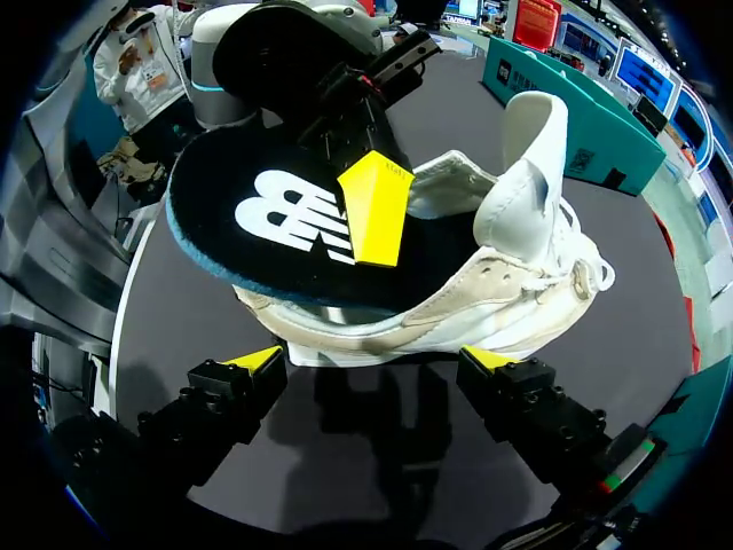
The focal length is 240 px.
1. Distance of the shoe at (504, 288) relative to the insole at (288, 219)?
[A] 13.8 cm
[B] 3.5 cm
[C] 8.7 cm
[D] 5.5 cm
[C] 8.7 cm
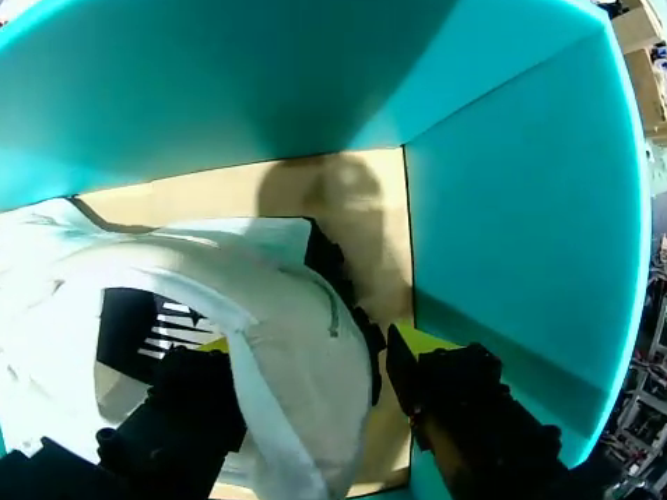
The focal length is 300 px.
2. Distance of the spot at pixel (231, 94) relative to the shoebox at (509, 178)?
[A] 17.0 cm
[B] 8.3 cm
[B] 8.3 cm
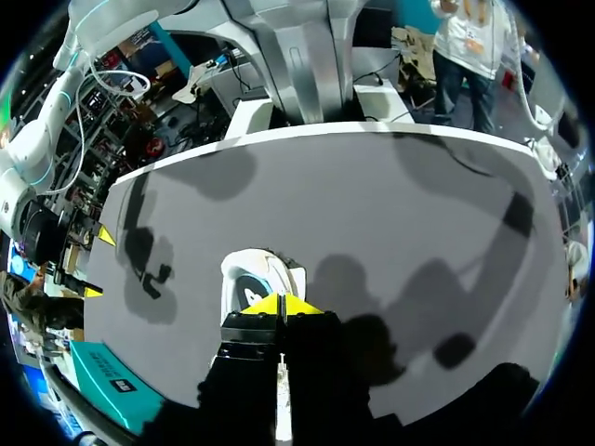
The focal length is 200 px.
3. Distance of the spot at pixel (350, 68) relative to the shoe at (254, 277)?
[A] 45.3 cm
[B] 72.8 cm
[B] 72.8 cm
